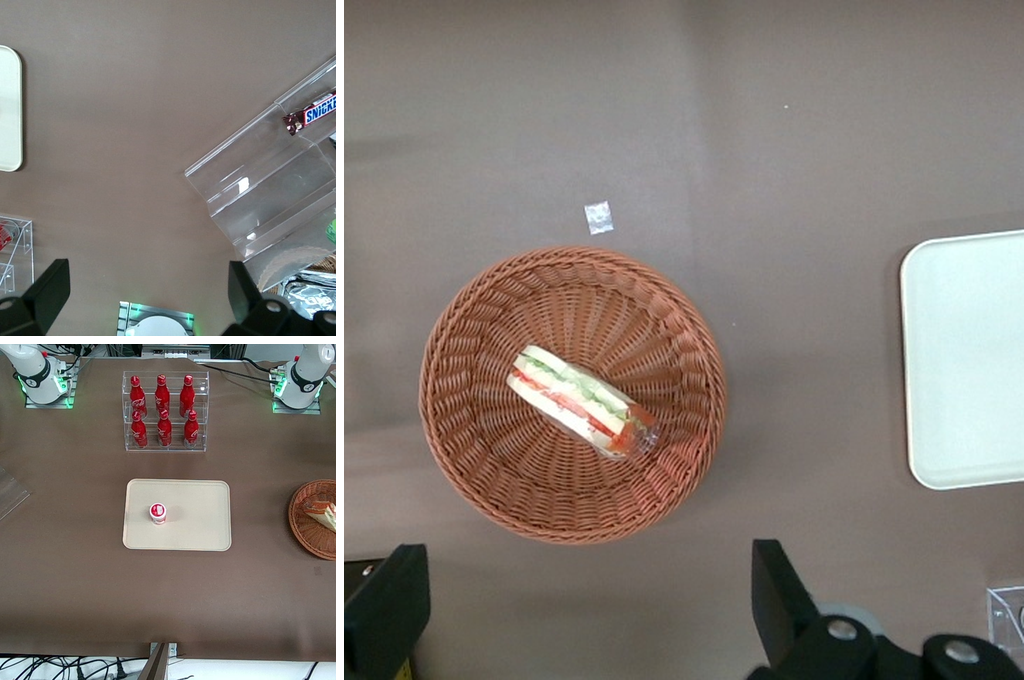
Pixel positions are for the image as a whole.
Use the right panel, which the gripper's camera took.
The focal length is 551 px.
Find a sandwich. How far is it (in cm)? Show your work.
Location: (582, 401)
Endpoints: (566, 428), (599, 380)
Size in pixels = √((599 - 566)² + (428 - 380)²) = 58 px
True size ≈ 5.2 cm
Depth = focal length × true size / size in pixels = 551 × 5.2 / 58 = 49.4 cm
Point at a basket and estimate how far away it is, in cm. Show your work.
Location: (475, 441)
Endpoints: (419, 395), (726, 395)
Size in pixels = 726 - 419 = 307 px
True size ≈ 29.6 cm
Depth = focal length × true size / size in pixels = 551 × 29.6 / 307 = 53.1 cm
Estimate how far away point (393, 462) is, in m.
0.60
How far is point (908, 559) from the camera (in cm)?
60.0
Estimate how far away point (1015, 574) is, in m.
0.60
